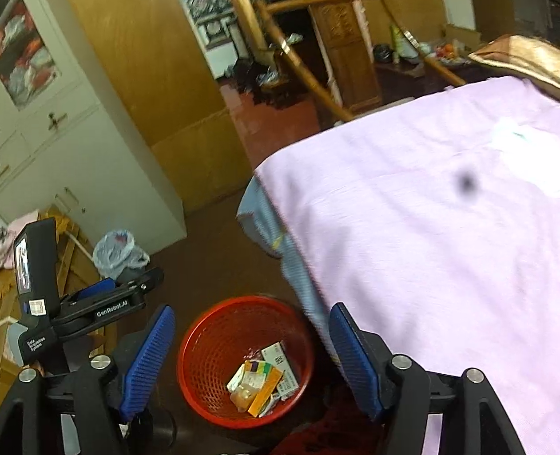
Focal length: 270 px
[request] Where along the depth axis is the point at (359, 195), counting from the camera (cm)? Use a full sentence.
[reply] The point at (359, 195) appears at a camera distance of 23.8 cm.
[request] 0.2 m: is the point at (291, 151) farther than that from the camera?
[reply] yes
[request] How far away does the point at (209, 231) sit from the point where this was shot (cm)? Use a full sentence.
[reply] The camera is separated from the point at (209, 231) by 148.7 cm.
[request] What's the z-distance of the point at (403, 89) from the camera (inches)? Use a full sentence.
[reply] In this image, the depth of the point at (403, 89) is roughly 58.6 in.
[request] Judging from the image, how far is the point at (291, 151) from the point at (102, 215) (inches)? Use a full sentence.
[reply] Measured point to point, the point at (291, 151) and the point at (102, 215) are 49.0 in apart.
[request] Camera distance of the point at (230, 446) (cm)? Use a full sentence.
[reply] From the lens, the point at (230, 446) is about 67.4 cm away.
